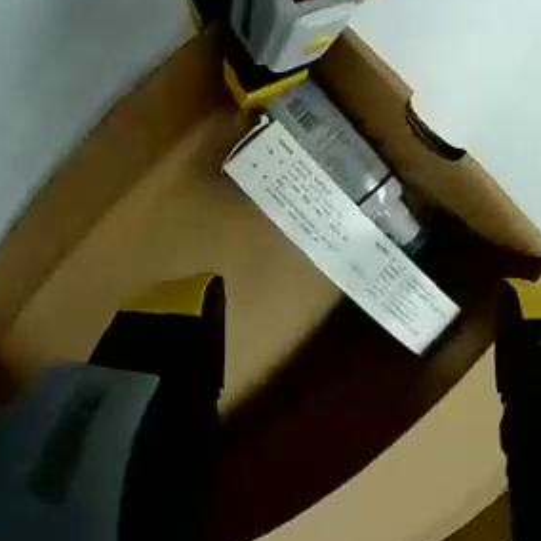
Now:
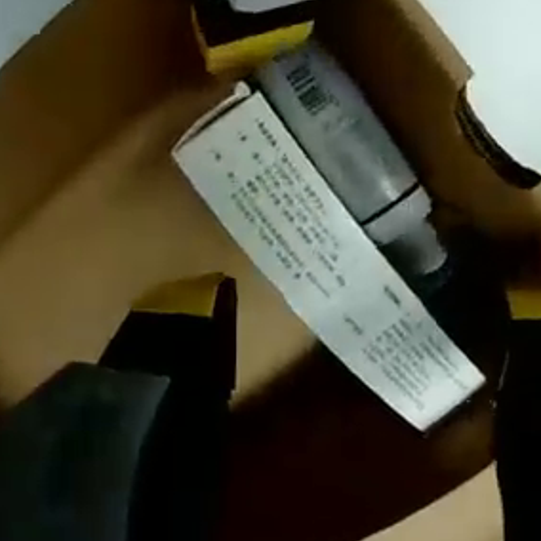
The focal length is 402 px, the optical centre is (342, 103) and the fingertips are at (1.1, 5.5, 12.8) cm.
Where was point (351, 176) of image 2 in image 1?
[342, 171]
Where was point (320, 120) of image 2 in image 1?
[316, 135]
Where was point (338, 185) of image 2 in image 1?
[335, 177]
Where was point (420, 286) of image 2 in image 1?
[404, 253]
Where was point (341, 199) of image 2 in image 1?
[340, 186]
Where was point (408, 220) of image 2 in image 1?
[387, 200]
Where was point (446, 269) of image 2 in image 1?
[421, 237]
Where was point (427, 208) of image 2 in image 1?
[400, 191]
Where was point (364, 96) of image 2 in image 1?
[344, 115]
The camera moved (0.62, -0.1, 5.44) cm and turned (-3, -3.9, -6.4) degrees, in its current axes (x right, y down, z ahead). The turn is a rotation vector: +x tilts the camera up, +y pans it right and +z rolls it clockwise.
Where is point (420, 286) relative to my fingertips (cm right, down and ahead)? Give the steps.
Same point in image 1: (404, 253)
Lens distortion: too large to triangulate
Depth by eye: about 14.4 cm
Right of the camera: about 3.0 cm
Down from the camera: about 7.2 cm
Offset = (right, down, depth) - fingertips = (3.0, 7.2, 14.4) - (1.1, 5.5, 12.8) = (1.9, 1.7, 1.6) cm
If I closed now, would that point be between the fingertips? no
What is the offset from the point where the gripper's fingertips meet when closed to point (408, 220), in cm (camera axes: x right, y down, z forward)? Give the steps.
Same point in image 1: (387, 200)
Lens distortion: small
Without the rotation = (387, 200) rotated by (3, 3.9, 6.4) degrees = (404, 185)
Parallax in y = 185 - 220 = -35 px
Pixels from centre = 185 - 103 = 82 px
Depth = (focal length * move down - pixels from centre * move ahead) / parallax = (402 * (-0.1) - 82 * 5.44) / (-35) = (-40.2 - 446.08) / (-35) = -486.28 / (-35) = 13.9 cm
Right of the camera: about 2.4 cm
Down from the camera: about 4.2 cm
Offset = (right, down, depth) - fingertips = (2.4, 4.2, 13.9) - (1.1, 5.5, 12.8) = (1.3, -1.3, 1.1) cm
If I closed now, would that point be between the fingertips? maybe
